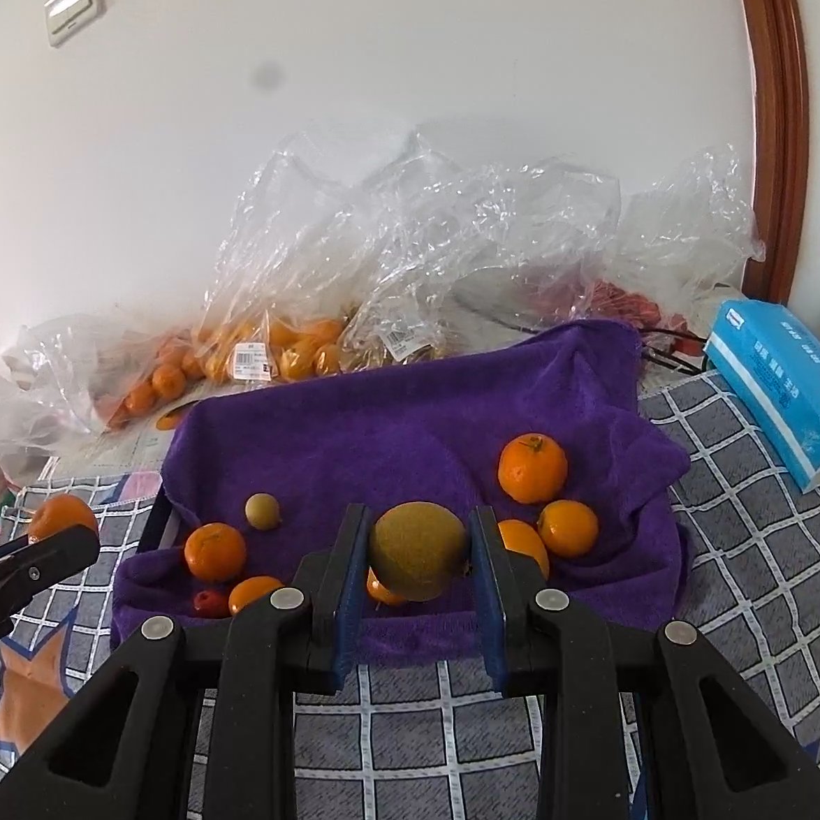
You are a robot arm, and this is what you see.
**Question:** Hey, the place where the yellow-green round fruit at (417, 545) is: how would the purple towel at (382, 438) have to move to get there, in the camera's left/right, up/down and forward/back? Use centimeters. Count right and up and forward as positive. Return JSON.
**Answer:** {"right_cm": 3, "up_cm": -1, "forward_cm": -22}

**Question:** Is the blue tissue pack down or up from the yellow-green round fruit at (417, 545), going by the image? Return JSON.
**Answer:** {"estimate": "up"}

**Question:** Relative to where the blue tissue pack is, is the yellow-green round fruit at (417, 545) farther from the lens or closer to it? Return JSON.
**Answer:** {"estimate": "closer"}

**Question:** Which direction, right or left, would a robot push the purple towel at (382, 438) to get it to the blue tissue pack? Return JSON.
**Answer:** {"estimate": "right"}

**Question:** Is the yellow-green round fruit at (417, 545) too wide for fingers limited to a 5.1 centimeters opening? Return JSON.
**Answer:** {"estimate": false}

